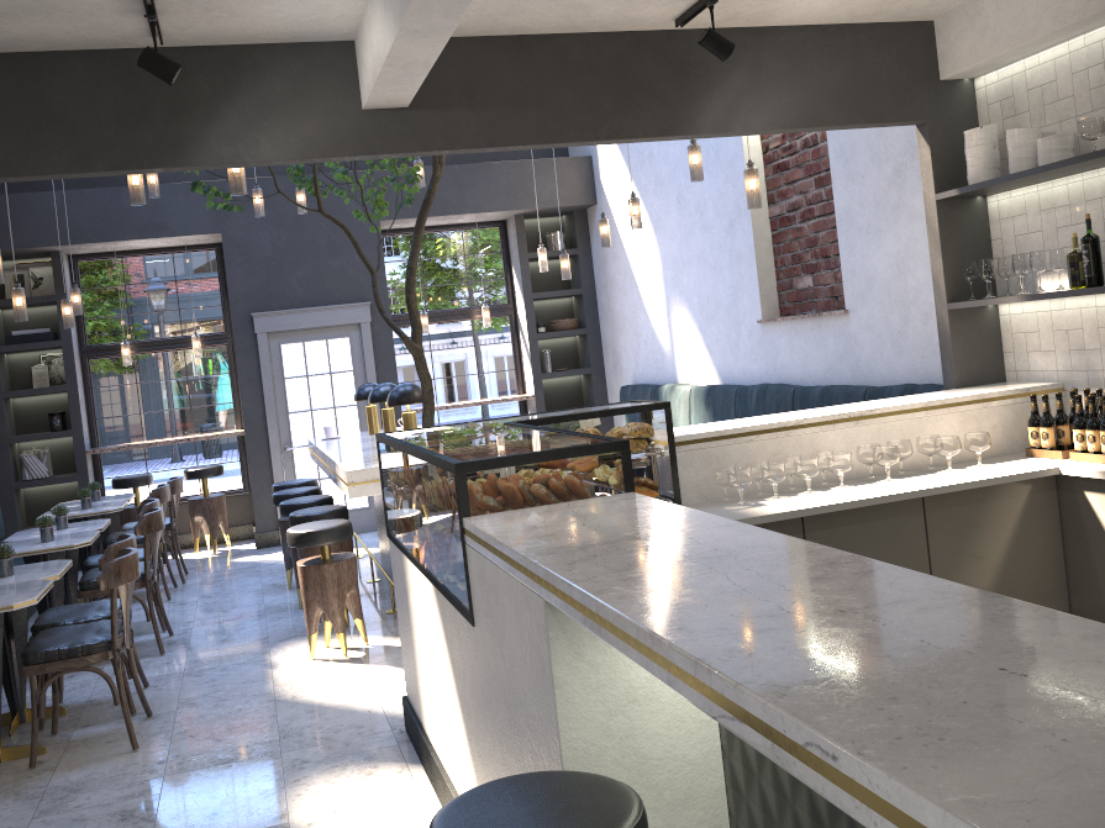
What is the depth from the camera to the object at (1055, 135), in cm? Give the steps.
Edge pixels: (1037, 137), (1074, 138)
True span across the line of sight ≈ 17.0 cm
Span in pixels = √((1074 − 1037)² + (138 − 137)²) = 37 px
Focal length ≈ 1090 px
Distance from the camera = focal length × true span / span in pixels = 1090 × 17.0 / 37 = 500.8 cm
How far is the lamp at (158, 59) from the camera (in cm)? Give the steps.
Edge pixels: (141, 50), (179, 73)
True span across the line of sight ≈ 16.4 cm
Span in pixels = √((179 − 141)² + (73 − 50)²) = 44 px
Distance from the camera = focal length × true span / span in pixels = 1090 × 16.4 / 44 = 406.3 cm
